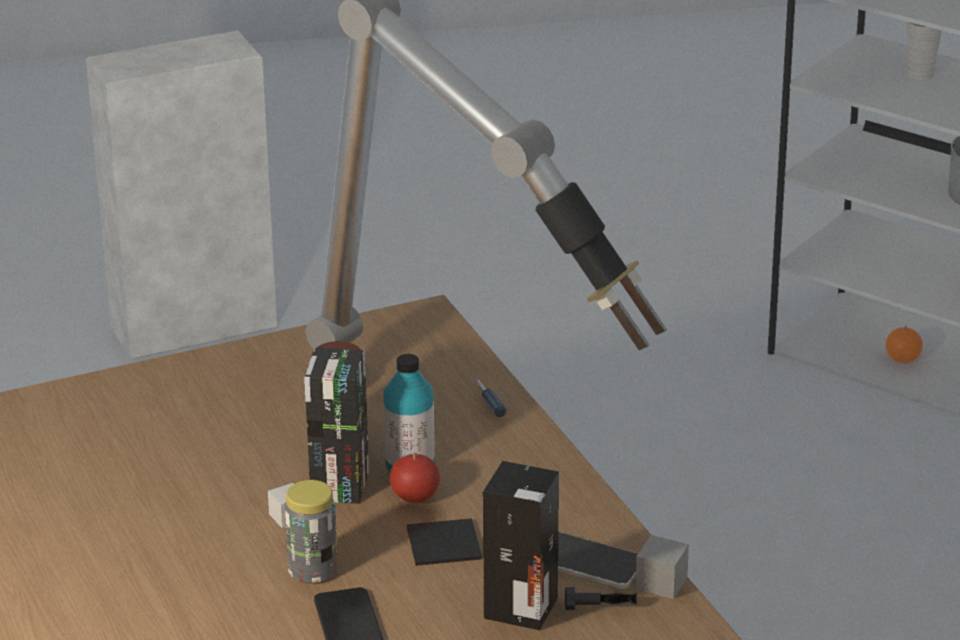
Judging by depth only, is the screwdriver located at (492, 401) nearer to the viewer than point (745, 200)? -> yep
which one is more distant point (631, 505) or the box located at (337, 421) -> Point (631, 505) is further.
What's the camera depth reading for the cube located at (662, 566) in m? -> It's 3.20 m away.
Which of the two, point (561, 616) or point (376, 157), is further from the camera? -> It would be point (376, 157).
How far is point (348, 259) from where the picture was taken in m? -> Depth: 3.52 m.
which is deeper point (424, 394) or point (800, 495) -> Point (800, 495) is deeper.
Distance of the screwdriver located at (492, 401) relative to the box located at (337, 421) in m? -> approx 0.32 m
